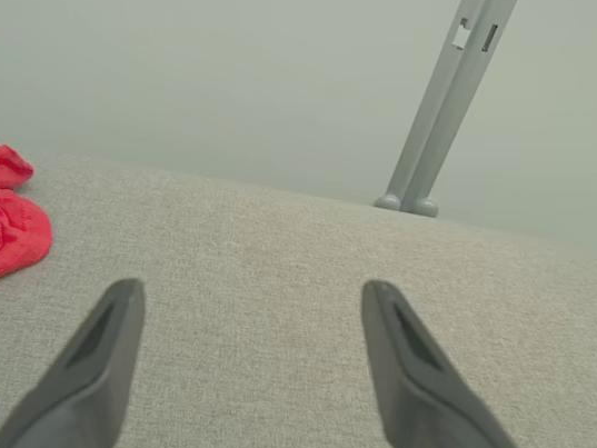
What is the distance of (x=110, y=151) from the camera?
73.3 cm

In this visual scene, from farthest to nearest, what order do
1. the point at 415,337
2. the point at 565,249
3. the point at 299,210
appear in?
the point at 565,249 > the point at 299,210 > the point at 415,337

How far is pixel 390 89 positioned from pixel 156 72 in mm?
303

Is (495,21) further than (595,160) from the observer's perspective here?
No

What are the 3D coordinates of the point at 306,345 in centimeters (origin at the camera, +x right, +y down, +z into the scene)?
(0.4, 6.8, 30.1)

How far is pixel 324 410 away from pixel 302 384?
18 millimetres

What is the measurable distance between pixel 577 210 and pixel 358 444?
74.8cm

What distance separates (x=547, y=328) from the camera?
0.381 meters

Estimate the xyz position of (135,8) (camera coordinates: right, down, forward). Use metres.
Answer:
(-0.195, -0.257, 0.647)

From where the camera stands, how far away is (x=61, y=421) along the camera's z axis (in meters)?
0.072

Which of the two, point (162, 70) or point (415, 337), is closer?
point (415, 337)

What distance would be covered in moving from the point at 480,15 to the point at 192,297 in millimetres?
575

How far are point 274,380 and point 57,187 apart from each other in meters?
0.226

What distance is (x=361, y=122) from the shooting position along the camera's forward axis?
2.492 feet

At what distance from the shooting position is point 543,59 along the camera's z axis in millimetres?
751

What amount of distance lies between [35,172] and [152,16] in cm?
33.3

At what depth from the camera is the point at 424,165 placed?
80.9 centimetres

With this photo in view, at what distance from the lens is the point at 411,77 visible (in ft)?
2.416

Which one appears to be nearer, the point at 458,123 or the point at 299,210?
the point at 299,210

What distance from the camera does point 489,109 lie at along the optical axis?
78.0cm

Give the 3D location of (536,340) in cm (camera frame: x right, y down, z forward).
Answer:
(15.3, 7.7, 36.5)

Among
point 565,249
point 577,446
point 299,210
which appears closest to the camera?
point 577,446

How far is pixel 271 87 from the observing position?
2.358 ft
